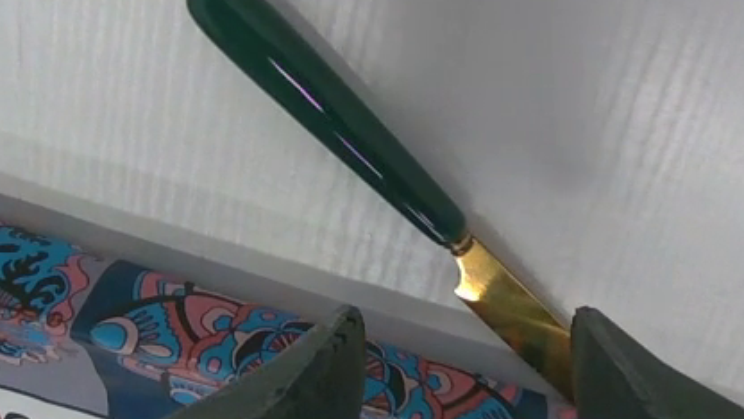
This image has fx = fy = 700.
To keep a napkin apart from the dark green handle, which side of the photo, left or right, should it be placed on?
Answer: Right.
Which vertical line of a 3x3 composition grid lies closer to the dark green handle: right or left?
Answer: Left.
